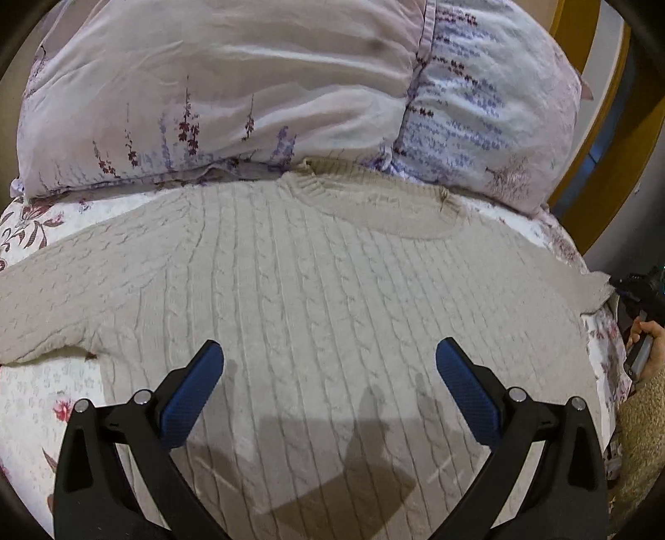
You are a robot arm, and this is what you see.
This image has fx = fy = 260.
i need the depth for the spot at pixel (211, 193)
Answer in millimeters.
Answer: I'd say 208 millimeters.
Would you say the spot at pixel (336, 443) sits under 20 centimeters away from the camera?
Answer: Yes
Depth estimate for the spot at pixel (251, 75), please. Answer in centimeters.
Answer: The depth is 16.0 centimeters.
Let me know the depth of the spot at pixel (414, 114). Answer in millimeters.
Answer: Its depth is about 279 millimeters.
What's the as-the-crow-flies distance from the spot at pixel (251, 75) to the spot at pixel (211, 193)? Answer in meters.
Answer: It comes to 0.113 meters.
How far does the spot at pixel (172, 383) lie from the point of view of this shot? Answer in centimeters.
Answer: 7.0 centimeters from the camera.
